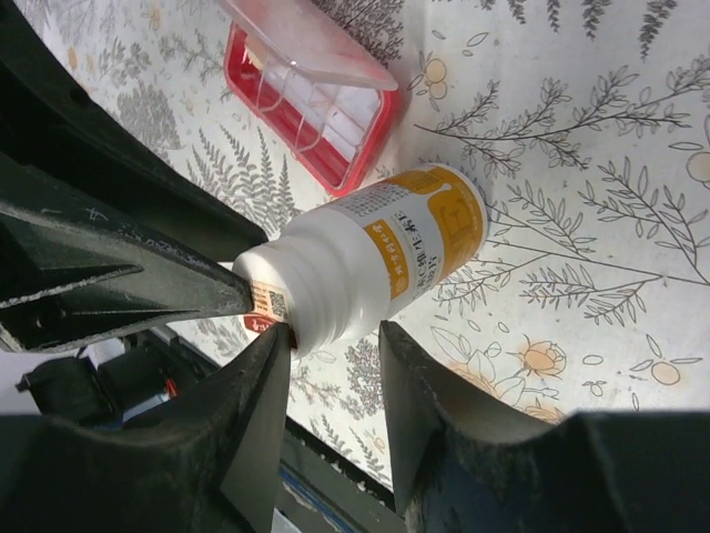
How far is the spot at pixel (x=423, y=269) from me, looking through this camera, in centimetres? 17.7 centimetres
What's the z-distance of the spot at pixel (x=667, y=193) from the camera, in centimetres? 16.4 centimetres
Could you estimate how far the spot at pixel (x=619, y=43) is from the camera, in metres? 0.159 metres
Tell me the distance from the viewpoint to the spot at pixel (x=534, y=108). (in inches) 7.2 inches
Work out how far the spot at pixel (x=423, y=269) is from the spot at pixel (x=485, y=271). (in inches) 2.2 inches
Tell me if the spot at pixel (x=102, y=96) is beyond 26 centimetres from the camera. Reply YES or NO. YES
